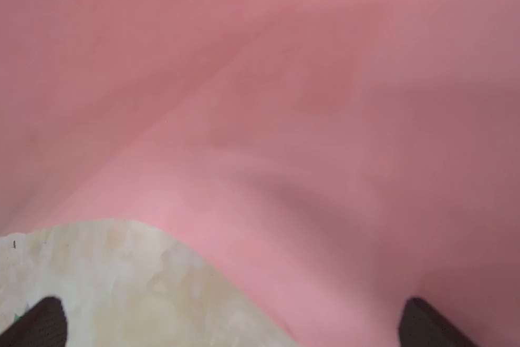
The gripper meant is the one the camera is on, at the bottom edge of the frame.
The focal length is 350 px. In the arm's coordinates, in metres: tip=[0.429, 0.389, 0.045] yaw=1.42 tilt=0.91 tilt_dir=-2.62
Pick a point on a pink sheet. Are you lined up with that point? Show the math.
Pink sheet: at (365, 48)
Spot straight below the gripper: (290, 300)
Offset right in the picture: about 0.031 m
Offset up in the picture: about 0.075 m
Picture right, in the arm's axes = (cos(yaw), sin(yaw)) = (cos(1.42), sin(1.42)) = (0.150, 0.989)
Picture up, in the arm's axes = (-sin(yaw), cos(yaw)) = (-0.989, 0.150)
Move = offset right * picture right + offset up * picture up = 0.031 * (0.150, 0.989) + 0.075 * (-0.989, 0.150) = (-0.070, 0.042) m
New position = tip + move = (0.429, 0.389) + (-0.070, 0.042) = (0.359, 0.431) m
Distance to move = sqrt((-0.070)^2 + 0.042^2) = 0.082 m
Lined up (within 0.02 m)? 0.082 >= 0.02, so no
